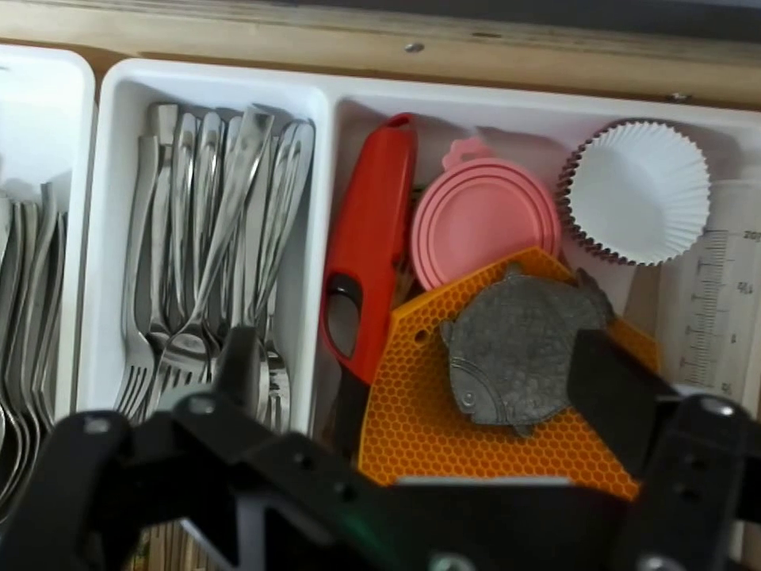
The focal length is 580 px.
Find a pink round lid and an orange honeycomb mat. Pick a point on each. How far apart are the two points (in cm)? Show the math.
Pink round lid: at (483, 223), depth ~ 33.2 cm
Orange honeycomb mat: at (416, 412), depth ~ 32.6 cm
Offset across the image ~ 11.4 cm
Depth offset = 33.2 - 32.6 = 0.6 cm
Distance = sqrt(offset across the image**2 + depth offset**2) = sqrt(11.4**2 + 0.6**2) = 11.4 cm
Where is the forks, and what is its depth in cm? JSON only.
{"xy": [188, 350], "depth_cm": 33.9}
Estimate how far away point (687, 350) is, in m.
0.316
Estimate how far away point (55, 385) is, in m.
0.345
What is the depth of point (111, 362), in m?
0.330
